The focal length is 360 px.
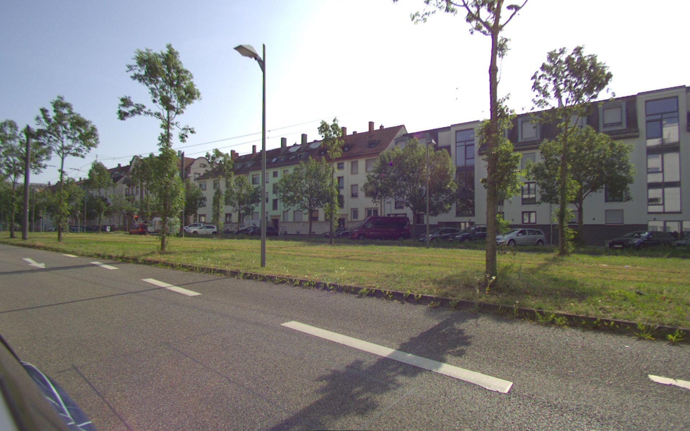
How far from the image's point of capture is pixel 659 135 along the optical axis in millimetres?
29604

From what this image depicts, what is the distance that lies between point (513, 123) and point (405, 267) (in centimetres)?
485

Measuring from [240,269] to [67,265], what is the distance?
295 inches

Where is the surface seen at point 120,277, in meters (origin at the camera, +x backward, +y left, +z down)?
(-9.65, 5.89, 1.65)

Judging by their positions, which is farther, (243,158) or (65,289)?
(243,158)

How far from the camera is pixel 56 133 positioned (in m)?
23.0

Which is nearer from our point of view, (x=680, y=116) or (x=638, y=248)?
(x=638, y=248)

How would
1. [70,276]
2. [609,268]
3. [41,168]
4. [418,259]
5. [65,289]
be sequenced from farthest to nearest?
[41,168]
[418,259]
[609,268]
[70,276]
[65,289]

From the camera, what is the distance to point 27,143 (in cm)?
2653

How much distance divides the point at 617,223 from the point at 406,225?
17995 millimetres

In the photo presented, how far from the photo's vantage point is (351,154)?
48.5 metres

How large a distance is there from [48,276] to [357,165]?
40.0 meters

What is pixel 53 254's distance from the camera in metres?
17.1

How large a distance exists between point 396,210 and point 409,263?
32238 mm

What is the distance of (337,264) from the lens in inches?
438

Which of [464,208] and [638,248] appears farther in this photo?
[464,208]

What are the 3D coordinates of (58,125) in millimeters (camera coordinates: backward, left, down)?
(-21577, 16938, -5172)

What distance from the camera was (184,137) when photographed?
51.3 ft

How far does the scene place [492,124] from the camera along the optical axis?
22.7 ft

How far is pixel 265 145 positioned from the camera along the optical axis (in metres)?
10.5

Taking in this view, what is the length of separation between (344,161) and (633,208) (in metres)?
31.1

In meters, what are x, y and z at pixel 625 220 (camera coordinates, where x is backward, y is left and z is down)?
(-30.63, -24.42, 0.53)

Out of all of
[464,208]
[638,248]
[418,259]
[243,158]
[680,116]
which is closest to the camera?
[418,259]
